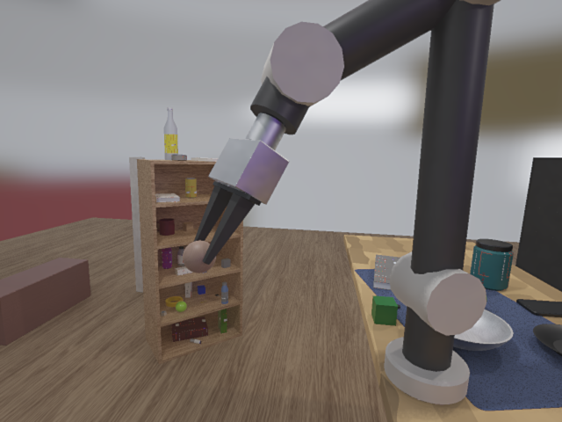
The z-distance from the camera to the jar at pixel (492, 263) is 0.796 m.
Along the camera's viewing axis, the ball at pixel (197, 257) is 0.367 m out.
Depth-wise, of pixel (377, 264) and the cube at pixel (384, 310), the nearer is the cube at pixel (384, 310).
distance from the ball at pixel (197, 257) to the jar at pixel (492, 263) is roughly 0.772 m
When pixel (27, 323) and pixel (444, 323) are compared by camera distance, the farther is pixel (27, 323).
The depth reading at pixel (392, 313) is 0.621 m.
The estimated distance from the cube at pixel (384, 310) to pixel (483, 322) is 0.189 m.
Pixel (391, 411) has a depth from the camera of 0.414 m.
